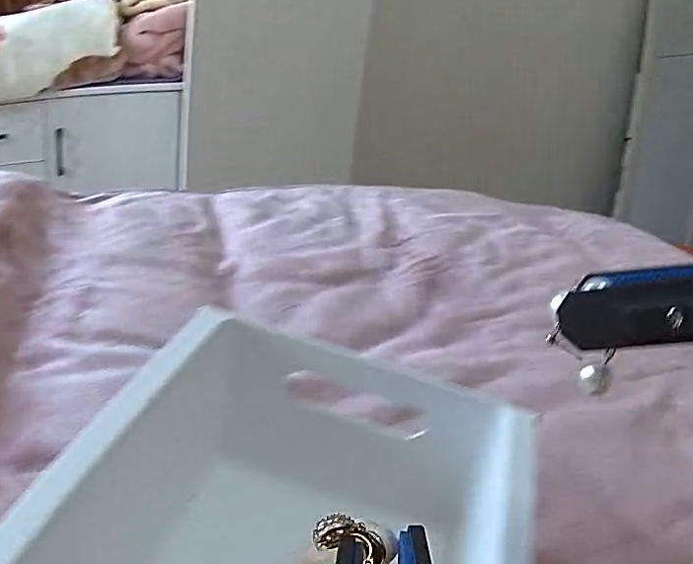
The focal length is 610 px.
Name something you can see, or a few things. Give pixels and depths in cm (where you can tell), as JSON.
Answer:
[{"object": "white plastic tray", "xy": [125, 509], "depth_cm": 23.8}, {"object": "pearl", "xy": [592, 382]}]

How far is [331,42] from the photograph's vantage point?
4.109 ft

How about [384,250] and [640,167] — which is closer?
[384,250]

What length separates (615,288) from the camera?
0.156 m

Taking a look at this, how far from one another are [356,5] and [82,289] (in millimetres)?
974

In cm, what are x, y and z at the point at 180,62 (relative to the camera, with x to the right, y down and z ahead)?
(-44.1, -60.2, 152.1)

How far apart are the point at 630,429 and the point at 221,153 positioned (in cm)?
107.5

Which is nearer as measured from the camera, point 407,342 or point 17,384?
point 17,384

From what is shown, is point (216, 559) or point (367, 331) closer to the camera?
point (216, 559)

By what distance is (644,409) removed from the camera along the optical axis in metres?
0.462

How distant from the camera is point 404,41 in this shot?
1367 millimetres

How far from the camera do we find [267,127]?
130.3cm

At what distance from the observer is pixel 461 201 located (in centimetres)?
88.7

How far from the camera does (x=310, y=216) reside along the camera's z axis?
0.768 meters

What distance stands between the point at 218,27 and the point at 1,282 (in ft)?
2.867

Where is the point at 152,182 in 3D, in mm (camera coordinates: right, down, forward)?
(-524, -285, 1588)

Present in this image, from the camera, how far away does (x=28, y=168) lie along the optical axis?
1.475 m

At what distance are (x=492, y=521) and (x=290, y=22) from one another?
118.9 cm
